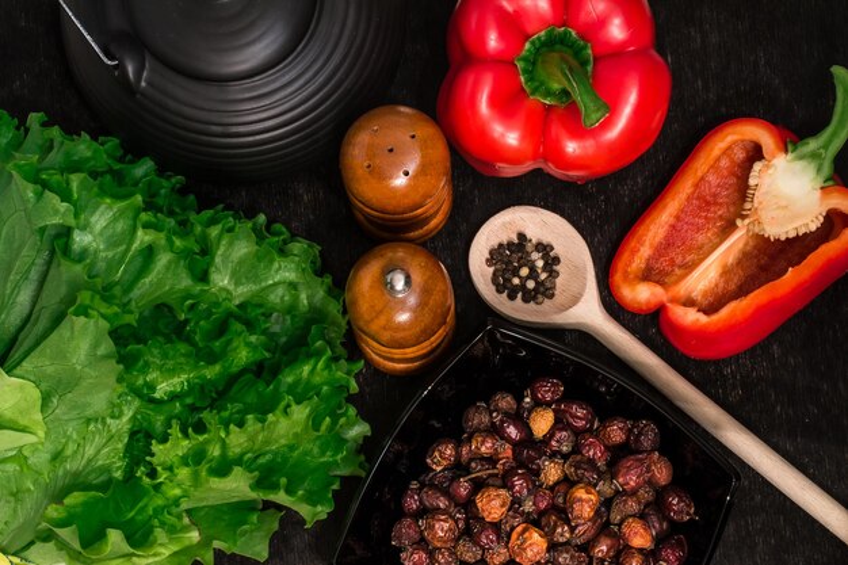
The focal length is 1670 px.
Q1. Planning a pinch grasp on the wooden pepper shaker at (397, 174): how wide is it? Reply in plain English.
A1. Around 3.8 centimeters, I'd say.

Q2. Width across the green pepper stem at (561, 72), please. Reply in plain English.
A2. About 2.9 centimeters, judging by the image.

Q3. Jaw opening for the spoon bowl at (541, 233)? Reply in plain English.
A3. I'd put it at 4.8 centimeters.

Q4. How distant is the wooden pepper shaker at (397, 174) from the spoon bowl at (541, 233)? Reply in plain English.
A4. About 9.8 centimeters apart.

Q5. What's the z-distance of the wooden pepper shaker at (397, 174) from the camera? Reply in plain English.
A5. Looks like 58.2 centimeters.

